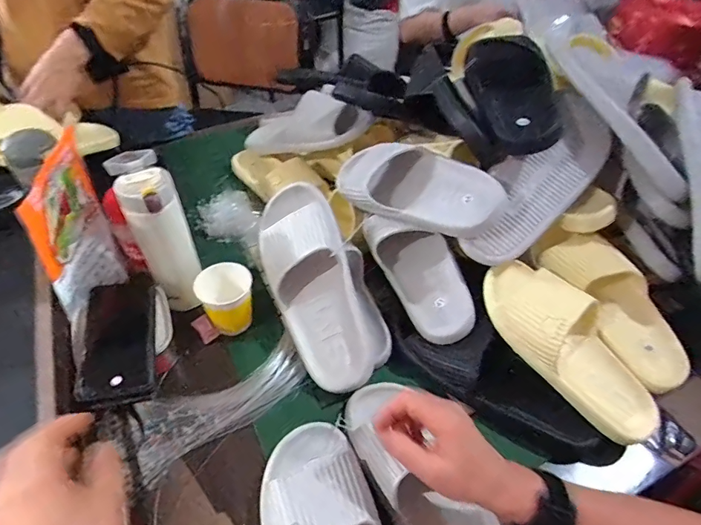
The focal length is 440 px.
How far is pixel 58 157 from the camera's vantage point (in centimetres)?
51.7

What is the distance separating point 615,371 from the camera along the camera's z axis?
0.522m

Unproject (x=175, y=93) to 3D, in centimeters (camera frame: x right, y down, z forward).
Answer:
(-36.2, -35.1, 90.9)

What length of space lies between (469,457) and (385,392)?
0.502 ft

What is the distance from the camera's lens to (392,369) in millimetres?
593

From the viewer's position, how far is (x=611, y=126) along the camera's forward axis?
21.51 inches

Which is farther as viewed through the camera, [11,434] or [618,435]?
[618,435]

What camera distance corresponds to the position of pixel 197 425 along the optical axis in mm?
521

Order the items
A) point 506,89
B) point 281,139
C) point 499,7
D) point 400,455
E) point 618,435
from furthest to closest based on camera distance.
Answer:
point 499,7 > point 281,139 > point 506,89 > point 618,435 > point 400,455

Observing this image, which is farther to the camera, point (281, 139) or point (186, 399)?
point (281, 139)

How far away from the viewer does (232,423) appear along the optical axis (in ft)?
1.712

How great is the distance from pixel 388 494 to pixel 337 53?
2342 millimetres

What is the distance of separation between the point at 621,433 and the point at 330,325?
13.85 inches

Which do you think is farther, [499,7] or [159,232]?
[499,7]

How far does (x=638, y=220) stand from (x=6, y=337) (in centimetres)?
80.0

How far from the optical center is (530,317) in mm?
514

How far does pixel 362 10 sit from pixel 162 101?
6.787 ft

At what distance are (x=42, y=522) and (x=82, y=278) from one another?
380mm

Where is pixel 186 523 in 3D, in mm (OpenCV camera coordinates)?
(-168, 268, 452)

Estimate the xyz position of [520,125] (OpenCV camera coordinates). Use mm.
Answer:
(216, -175, 561)

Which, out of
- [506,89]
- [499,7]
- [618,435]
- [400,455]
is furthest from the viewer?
[499,7]

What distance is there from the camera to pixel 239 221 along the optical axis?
74.1 cm

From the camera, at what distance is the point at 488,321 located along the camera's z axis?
0.539m
